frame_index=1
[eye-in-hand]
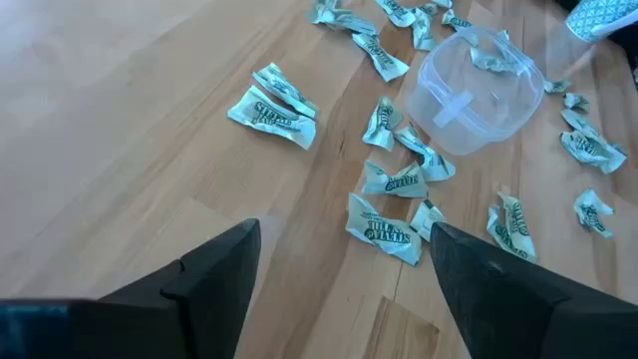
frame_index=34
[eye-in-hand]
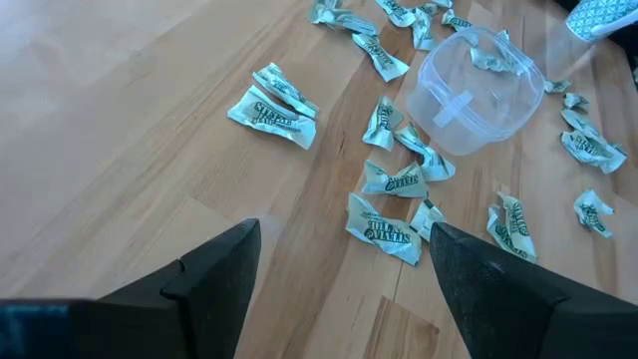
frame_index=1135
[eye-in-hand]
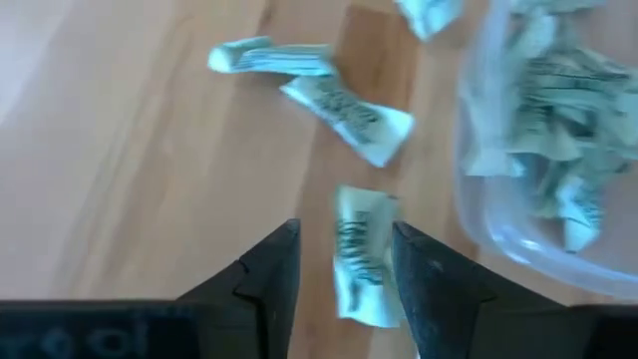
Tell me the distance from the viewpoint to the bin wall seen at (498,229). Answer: I'd estimate 15.5 cm.
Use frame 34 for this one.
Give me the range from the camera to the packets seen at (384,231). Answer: It's roughly 22.0 cm from the lens.
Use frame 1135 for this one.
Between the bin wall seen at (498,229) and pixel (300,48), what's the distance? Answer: 13.1 cm
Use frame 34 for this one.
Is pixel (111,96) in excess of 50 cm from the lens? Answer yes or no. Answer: no
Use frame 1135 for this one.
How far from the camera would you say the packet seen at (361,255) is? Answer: Looks like 13.6 cm.
